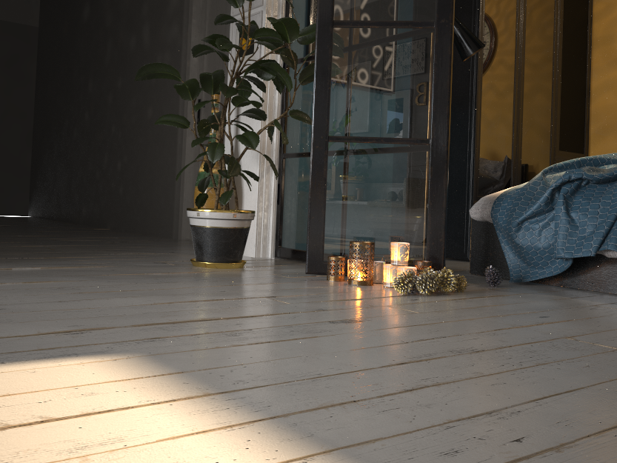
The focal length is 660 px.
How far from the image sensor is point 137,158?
607 centimetres

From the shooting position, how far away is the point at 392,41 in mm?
3057

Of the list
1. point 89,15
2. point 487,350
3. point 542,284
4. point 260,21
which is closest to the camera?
point 487,350

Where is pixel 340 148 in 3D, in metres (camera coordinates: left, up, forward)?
(-0.15, 0.40, 3.10)

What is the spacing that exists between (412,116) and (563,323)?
1.28 metres

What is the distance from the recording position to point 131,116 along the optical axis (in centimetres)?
620

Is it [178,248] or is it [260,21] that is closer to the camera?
[260,21]

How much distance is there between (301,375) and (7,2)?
892 centimetres

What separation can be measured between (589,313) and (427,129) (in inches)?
44.0

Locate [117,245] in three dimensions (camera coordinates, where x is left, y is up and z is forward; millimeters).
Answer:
(1315, -96, 4499)

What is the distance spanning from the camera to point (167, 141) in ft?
18.3

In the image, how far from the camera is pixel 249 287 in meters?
2.66

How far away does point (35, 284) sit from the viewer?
2.47 metres

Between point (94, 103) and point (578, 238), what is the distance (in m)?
5.56

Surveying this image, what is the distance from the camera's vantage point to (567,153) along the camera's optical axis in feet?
16.7

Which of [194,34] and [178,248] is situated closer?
[178,248]

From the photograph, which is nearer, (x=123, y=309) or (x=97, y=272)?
(x=123, y=309)

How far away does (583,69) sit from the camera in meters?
5.18

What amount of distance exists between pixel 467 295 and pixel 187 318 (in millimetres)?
1287

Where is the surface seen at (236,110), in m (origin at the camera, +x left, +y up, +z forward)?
(0.47, 0.79, 4.23)

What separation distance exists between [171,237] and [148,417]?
14.8 feet

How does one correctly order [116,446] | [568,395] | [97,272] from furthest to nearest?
[97,272] > [568,395] > [116,446]

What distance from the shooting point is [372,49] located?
10.1 feet
